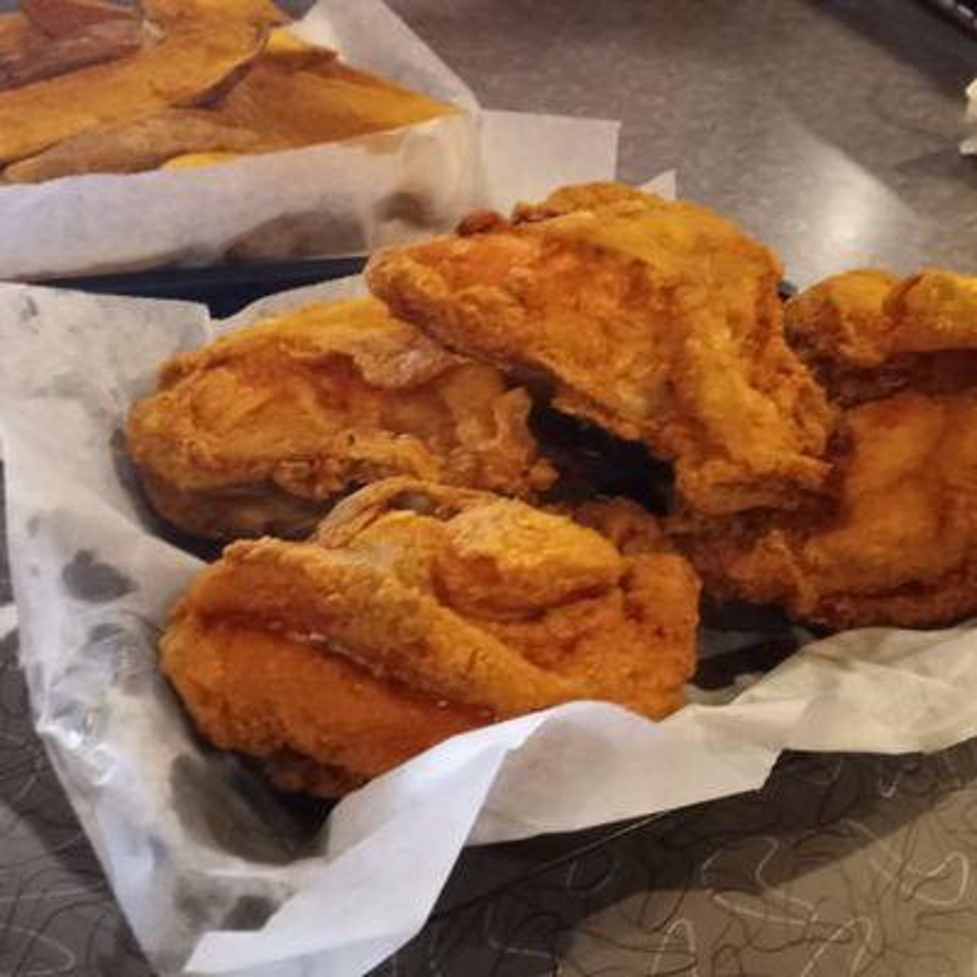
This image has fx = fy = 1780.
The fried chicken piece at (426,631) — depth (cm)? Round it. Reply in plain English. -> The depth at the fried chicken piece at (426,631) is 42 cm.
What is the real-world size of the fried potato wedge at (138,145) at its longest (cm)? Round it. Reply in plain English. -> Based on the photo, the length of the fried potato wedge at (138,145) is estimated at 9 cm.
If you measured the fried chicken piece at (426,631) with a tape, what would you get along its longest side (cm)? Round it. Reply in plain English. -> The overall length of the fried chicken piece at (426,631) works out to 13 cm.
